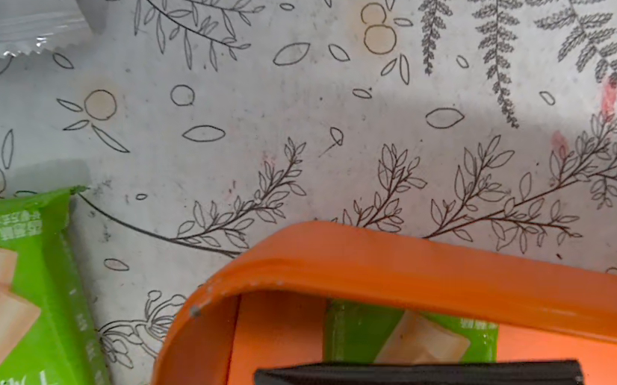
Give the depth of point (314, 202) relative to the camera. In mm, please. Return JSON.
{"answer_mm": 143}
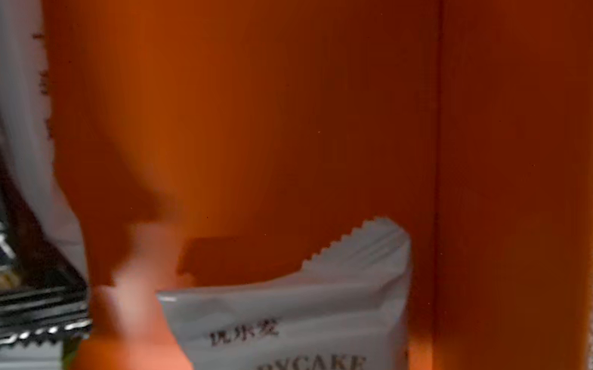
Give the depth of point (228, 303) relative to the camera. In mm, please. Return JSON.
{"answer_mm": 101}
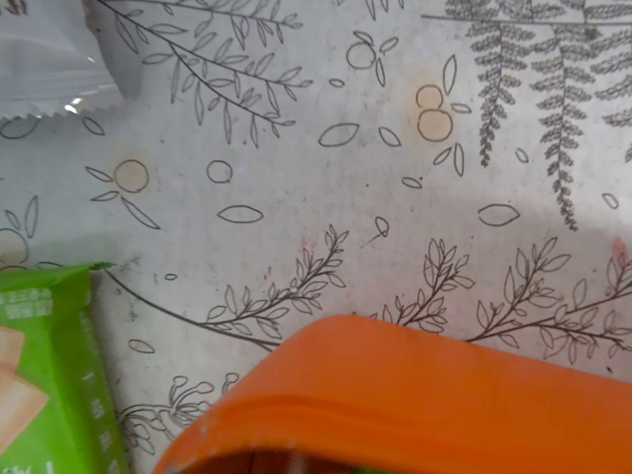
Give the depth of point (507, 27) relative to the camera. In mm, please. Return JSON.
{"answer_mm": 94}
